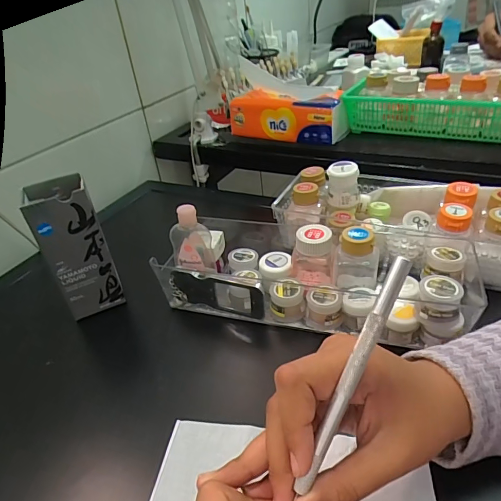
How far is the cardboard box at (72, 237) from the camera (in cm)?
40.5
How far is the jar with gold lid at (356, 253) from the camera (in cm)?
36.7
